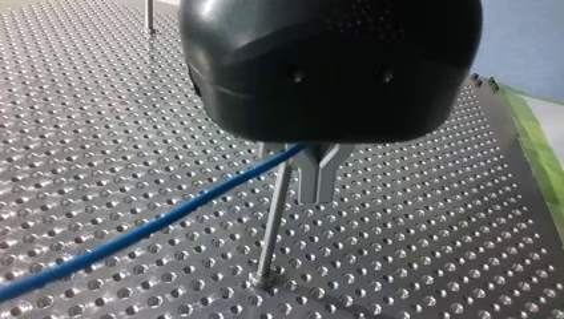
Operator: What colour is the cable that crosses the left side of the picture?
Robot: The cable is blue.
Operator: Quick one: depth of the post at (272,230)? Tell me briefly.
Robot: Estimated at 25.2cm.
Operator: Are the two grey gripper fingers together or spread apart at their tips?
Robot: The fingertips are together.
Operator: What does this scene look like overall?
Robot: A dark, rounded housing with grey gripper jaws below it hangs over a metal board covered in rows of small holes. A cable runs in from the left towards the jaws, and thin metal rods stand on the board. A light-coloured strip and a plain surface can be seen beyond the board at the right.
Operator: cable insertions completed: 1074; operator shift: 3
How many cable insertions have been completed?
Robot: 1074 insertions
